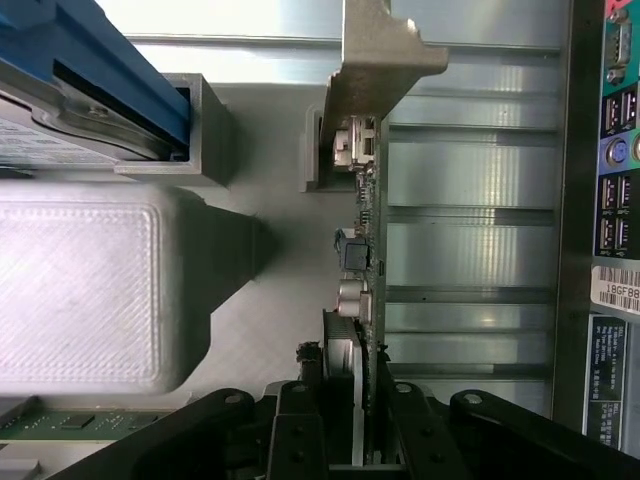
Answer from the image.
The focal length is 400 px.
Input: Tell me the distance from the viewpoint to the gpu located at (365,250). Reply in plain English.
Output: The gpu located at (365,250) sits about 0.128 m away.
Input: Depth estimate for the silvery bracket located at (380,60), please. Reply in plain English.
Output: It's about 0.069 m away.
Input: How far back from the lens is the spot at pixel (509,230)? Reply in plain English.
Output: Somewhere near 0.196 m.
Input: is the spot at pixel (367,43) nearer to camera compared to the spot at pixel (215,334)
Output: yep
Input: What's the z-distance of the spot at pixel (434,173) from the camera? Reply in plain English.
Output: Looks like 0.195 m.
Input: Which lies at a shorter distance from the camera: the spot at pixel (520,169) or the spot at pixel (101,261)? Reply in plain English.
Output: The spot at pixel (101,261), it seems.
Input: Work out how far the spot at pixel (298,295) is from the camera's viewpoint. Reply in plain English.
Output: About 0.192 m from the camera.
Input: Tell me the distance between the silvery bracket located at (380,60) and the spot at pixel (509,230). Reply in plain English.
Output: ~0.155 m
